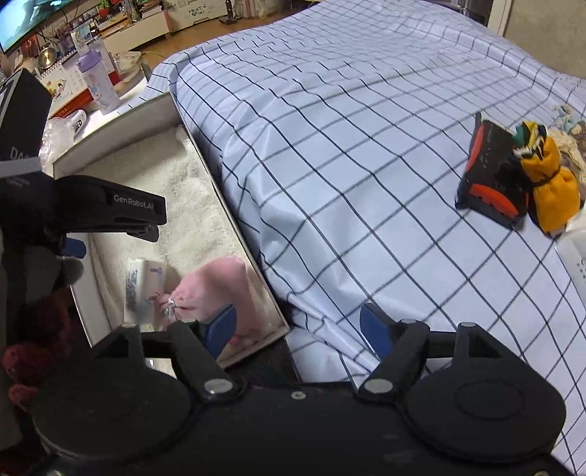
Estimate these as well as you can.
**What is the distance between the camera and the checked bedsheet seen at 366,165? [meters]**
0.232 m

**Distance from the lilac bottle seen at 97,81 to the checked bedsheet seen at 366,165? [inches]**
26.3 in

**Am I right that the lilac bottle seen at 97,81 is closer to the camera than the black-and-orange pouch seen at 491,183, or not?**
no

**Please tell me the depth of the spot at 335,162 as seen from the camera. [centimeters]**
23.9 cm

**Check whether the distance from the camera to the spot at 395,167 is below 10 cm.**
no

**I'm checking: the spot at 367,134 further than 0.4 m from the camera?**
no

